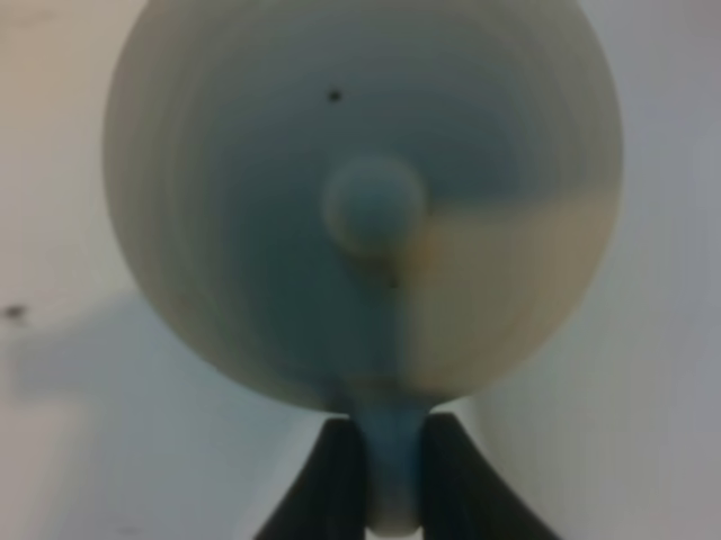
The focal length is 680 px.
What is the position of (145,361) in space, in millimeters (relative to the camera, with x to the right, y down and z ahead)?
(-85, 35, 270)

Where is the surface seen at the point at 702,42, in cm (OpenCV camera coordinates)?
(13.3, -9.0, 27.2)

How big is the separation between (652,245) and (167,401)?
0.689 feet

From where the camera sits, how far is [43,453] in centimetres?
24.8

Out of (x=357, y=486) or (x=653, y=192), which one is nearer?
(x=357, y=486)

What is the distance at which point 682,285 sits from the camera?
0.958 ft

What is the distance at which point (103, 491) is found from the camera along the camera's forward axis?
10.39 inches

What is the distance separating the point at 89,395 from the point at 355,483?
19.1cm

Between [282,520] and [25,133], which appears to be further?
[25,133]

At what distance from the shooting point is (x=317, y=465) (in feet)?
0.32

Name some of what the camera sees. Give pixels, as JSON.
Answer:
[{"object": "teapot", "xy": [361, 203]}]

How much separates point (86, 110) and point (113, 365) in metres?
0.09

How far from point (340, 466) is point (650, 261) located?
0.23 metres

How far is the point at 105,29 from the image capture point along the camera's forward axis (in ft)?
0.81

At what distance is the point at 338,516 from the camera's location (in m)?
0.09

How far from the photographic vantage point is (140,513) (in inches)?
10.80

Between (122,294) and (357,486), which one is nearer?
(357,486)

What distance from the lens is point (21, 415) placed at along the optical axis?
0.24m
